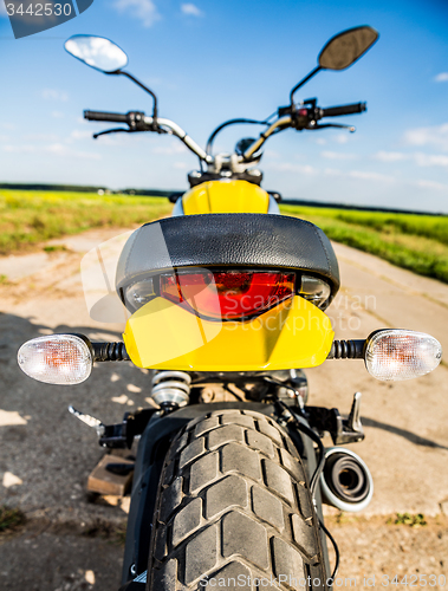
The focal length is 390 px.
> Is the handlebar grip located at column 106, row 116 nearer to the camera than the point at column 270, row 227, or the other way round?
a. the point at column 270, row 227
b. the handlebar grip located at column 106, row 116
a
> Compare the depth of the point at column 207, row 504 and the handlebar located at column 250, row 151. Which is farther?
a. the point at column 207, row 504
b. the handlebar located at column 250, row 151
b
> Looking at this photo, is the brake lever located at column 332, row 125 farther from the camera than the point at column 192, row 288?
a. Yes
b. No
a
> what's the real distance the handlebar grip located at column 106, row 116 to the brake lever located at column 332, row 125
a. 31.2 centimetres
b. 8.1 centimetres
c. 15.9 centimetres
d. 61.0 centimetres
d
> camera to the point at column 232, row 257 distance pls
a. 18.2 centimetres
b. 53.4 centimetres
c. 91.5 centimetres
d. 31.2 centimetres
b
